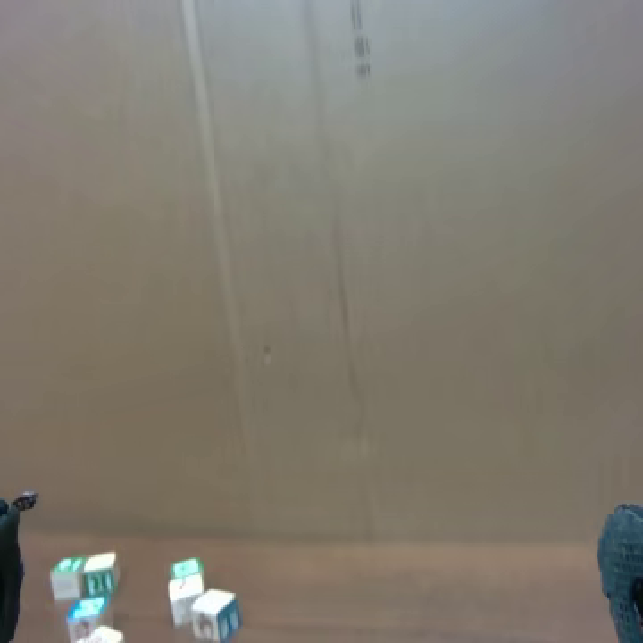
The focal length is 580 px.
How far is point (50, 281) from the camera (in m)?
0.78
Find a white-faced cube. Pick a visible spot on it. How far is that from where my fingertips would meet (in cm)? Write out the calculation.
Where the fingertips would meet: at (322, 532), depth ≈ 9.5 cm
White-faced cube: at (215, 613), depth ≈ 50.4 cm
Ahead = object depth − fingertip depth = 50.4 − 9.5 = 40.9 cm
Right of the fingertips ≈ -9.4 cm
Down from the fingertips ≈ 22.2 cm
Distance = √(ahead² + right² + down²) = √(40.9² + (-9.4)² + 22.2²) = 47.5 cm
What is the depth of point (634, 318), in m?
0.56
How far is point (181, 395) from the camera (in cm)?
72.5
